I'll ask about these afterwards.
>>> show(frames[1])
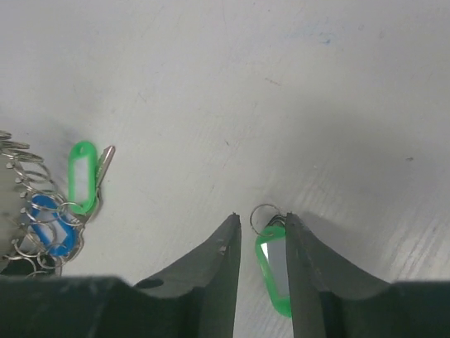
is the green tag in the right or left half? left
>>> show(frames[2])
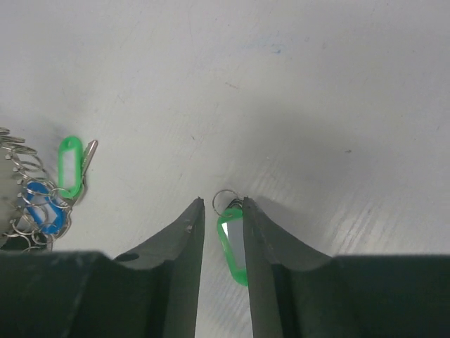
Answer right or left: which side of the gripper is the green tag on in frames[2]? left
